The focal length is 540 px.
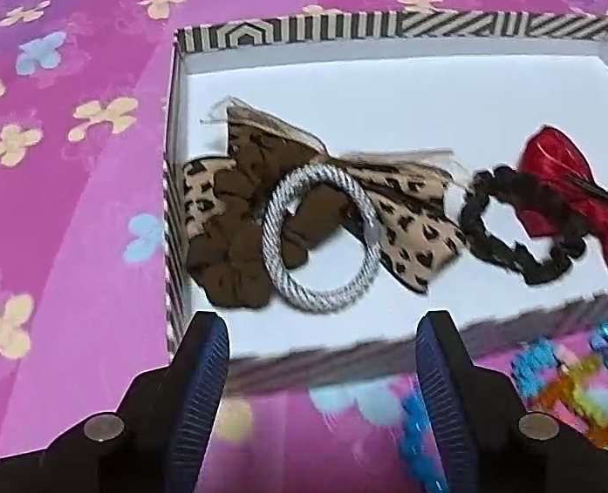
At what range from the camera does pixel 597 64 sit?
35.5 cm

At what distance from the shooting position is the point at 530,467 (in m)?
0.07

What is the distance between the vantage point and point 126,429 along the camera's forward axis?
0.261 ft

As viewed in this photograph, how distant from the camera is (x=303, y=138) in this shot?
0.25 meters

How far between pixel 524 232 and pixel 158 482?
224 mm

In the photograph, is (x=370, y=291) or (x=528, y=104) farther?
(x=528, y=104)

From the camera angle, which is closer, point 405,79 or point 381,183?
point 381,183

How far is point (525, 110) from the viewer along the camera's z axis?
31.4 centimetres

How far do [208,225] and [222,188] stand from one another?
0.02 metres

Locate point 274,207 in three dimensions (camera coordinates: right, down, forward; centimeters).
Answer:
(-1.2, -1.5, 21.0)

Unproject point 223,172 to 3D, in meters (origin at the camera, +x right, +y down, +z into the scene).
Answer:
(-0.035, -0.032, 0.231)

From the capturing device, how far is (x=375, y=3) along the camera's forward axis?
0.41 metres

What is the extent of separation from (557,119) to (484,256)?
5.37 inches

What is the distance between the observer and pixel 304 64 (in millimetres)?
336

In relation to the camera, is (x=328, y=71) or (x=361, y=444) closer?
(x=361, y=444)

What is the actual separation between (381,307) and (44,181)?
193 mm

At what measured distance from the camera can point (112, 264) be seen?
238mm

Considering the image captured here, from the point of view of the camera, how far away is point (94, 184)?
0.27m

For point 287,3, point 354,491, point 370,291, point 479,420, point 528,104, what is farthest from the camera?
point 287,3

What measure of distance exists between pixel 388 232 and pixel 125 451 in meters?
0.17

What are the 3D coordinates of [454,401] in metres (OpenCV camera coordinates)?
(0.027, 0.028, 0.092)

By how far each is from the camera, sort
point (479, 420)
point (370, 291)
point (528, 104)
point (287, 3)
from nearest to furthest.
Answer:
point (479, 420), point (370, 291), point (528, 104), point (287, 3)

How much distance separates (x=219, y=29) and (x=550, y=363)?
262 mm
